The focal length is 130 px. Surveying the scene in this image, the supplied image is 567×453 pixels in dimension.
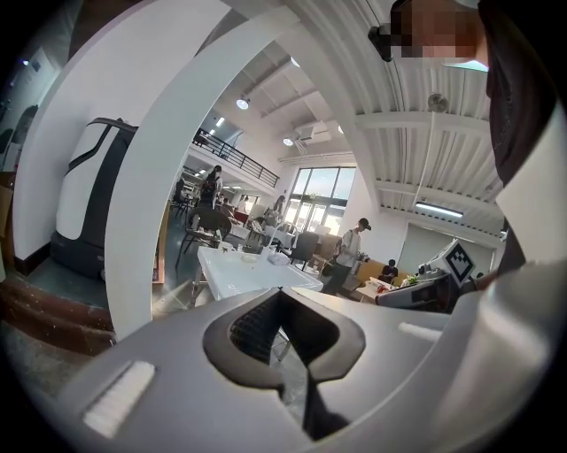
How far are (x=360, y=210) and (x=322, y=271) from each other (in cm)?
348.6

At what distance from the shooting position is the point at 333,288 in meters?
2.21

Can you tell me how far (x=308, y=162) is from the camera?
6.75 metres

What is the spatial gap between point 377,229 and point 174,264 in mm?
5433

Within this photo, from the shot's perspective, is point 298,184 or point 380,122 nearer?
point 380,122

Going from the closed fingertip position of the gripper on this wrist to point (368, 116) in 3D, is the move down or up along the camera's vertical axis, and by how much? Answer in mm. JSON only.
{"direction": "up", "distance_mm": 1521}

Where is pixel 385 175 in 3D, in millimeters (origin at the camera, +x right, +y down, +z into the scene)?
(2398, -1118, 2512)

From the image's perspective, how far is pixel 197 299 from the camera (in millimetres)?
877

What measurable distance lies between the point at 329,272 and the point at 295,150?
7074 millimetres

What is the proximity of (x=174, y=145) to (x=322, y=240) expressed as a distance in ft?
15.21

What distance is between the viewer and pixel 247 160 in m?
6.41

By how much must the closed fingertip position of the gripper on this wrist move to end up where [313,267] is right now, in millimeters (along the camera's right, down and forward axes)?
(568, 735, 2203)

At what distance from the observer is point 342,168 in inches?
225.09

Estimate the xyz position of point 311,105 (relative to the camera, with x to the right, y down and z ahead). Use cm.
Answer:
(116.9, -460.9, 411.4)

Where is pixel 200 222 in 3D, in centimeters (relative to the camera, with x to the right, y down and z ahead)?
(-101.3, -2.1, 153.6)

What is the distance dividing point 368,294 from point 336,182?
220.48 inches

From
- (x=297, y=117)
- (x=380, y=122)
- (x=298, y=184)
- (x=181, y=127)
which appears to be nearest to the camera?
(x=181, y=127)

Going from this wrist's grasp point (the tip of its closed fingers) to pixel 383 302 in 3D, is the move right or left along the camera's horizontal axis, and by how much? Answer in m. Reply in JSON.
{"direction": "right", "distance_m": 0.162}

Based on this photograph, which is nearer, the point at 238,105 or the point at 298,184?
the point at 238,105

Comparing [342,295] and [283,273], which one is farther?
[342,295]

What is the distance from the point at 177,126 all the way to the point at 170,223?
312.7 centimetres

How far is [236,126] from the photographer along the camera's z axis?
17.371 ft

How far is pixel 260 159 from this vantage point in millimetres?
6791

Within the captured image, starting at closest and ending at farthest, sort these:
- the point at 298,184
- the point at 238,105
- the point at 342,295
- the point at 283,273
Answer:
the point at 283,273, the point at 342,295, the point at 238,105, the point at 298,184

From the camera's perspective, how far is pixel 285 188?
24.503 ft

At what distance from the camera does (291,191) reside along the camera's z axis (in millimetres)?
7257

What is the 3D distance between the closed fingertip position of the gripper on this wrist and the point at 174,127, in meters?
0.63
